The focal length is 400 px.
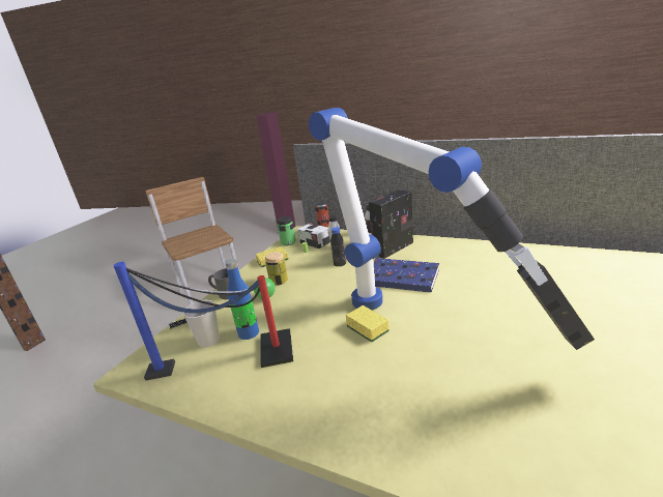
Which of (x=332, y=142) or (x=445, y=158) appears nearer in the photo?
(x=445, y=158)

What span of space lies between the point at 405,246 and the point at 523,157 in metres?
0.513

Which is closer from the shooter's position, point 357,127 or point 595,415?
point 595,415

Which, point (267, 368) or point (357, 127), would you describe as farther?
point (267, 368)

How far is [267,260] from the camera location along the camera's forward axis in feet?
4.328

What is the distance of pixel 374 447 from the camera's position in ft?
2.470

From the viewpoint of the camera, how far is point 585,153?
1.309m

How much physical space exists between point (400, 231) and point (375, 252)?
380mm

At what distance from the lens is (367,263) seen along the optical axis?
1112mm

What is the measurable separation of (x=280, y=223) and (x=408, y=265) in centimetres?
56.2

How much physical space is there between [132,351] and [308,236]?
5.504 feet

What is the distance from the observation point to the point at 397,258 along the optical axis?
143.3cm

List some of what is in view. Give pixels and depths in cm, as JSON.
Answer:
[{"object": "box", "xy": [314, 235], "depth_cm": 156.9}, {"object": "cup", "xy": [203, 324], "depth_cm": 105.3}, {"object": "bottle", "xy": [338, 247], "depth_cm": 139.5}, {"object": "book", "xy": [405, 274], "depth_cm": 127.6}]

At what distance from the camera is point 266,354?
1012mm

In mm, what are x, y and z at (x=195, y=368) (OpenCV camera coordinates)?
(-349, 307, 1020)

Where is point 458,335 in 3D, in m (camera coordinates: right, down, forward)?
(0.323, 0.223, 1.013)

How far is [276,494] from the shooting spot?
62.48 inches

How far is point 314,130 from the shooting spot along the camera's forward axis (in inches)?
40.28
